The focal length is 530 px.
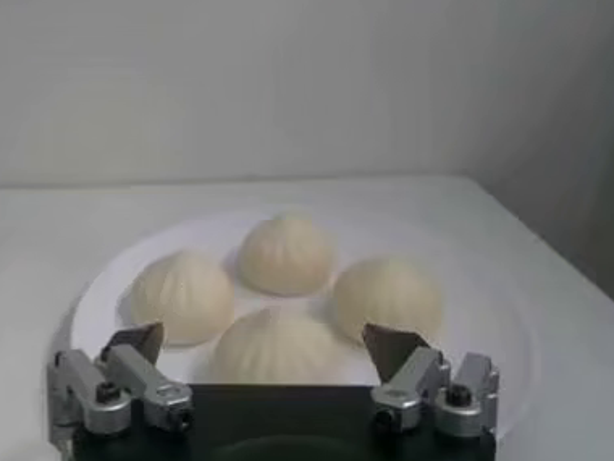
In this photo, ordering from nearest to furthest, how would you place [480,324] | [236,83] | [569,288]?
[480,324]
[569,288]
[236,83]

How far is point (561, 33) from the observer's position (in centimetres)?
61.3

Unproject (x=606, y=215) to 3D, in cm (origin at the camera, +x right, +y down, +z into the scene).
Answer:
(38.6, -2.0, 74.0)

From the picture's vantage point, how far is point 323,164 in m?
0.649

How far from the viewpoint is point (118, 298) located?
40.1 centimetres

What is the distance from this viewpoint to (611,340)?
0.452 meters

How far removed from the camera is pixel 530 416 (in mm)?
369

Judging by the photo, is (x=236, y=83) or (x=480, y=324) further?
(x=236, y=83)

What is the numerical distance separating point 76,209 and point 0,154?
0.374 feet

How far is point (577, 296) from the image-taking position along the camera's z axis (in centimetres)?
50.6

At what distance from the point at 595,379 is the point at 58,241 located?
48.5 cm

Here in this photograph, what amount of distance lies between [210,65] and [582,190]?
0.493 meters

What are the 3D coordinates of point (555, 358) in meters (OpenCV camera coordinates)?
(0.185, 0.096, 0.428)

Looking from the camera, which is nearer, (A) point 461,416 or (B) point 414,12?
(A) point 461,416

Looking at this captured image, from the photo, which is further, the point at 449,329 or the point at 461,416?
the point at 449,329

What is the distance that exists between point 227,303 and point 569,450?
0.232 metres

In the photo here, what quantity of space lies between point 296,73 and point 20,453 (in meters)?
0.452

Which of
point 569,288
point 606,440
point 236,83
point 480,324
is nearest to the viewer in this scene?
point 606,440

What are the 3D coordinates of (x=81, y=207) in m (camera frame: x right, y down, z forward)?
(-0.265, -0.026, 0.592)

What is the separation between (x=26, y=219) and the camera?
1.847ft

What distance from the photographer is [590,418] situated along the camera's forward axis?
37.3 centimetres

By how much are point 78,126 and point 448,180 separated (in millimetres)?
460

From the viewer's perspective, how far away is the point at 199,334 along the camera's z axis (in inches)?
14.33
